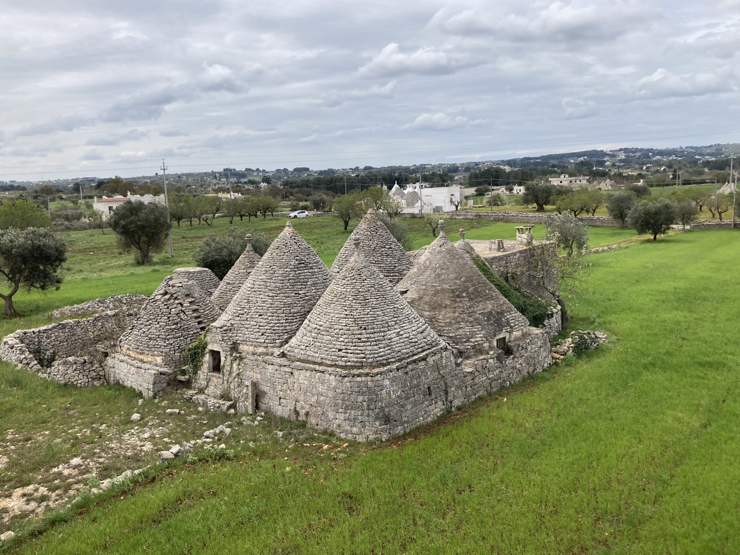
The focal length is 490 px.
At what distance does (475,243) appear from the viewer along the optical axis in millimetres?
27547

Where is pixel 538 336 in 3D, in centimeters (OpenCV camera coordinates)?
(488, 170, 1421)

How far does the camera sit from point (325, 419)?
10.2 m

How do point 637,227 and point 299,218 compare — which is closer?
point 637,227

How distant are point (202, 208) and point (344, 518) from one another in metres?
63.1

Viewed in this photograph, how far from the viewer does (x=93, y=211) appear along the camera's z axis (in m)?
67.6

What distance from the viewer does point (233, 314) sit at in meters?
12.1

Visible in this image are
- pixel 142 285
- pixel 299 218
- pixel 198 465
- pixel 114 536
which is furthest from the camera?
pixel 299 218

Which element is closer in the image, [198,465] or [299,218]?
[198,465]

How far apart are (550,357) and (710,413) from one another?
14.2 ft

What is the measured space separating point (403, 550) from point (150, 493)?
435cm

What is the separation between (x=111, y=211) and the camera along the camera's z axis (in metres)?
47.5

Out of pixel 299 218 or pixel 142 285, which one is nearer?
pixel 142 285

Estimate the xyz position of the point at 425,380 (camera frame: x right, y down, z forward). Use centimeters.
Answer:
(125, 229, 1094)

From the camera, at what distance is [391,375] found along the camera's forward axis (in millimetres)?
10141

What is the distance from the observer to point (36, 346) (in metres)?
15.6

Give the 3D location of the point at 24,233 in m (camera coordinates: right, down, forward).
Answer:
(-14.94, -1.90, 21.17)

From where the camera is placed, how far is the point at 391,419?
10.2 metres

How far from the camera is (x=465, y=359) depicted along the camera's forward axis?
40.8 ft

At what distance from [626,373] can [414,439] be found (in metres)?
7.46

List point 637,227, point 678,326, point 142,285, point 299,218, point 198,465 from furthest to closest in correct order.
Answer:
point 299,218, point 637,227, point 142,285, point 678,326, point 198,465

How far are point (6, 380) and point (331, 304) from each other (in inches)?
358

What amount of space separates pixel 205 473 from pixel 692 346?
15572 millimetres
